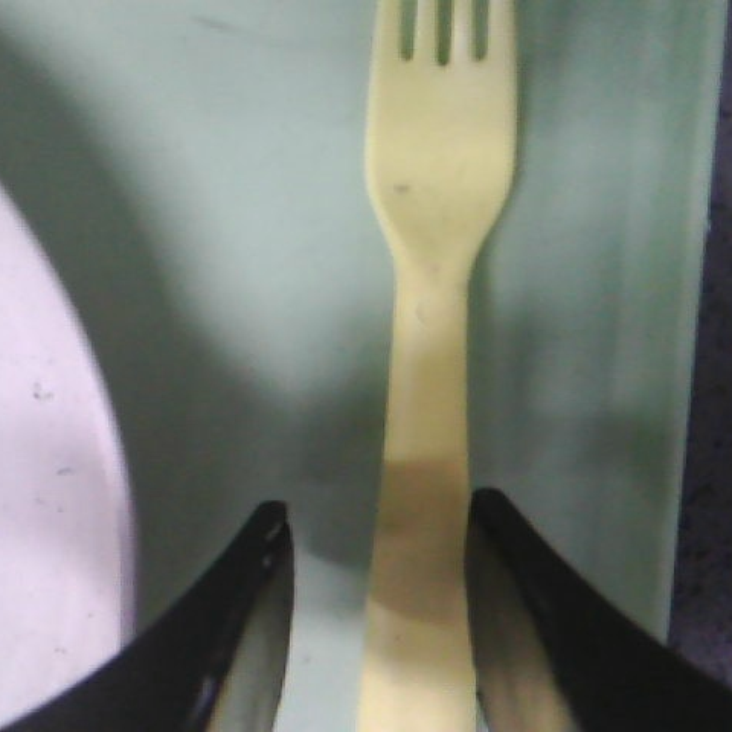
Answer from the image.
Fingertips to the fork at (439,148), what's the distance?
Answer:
approximately 6.7 centimetres
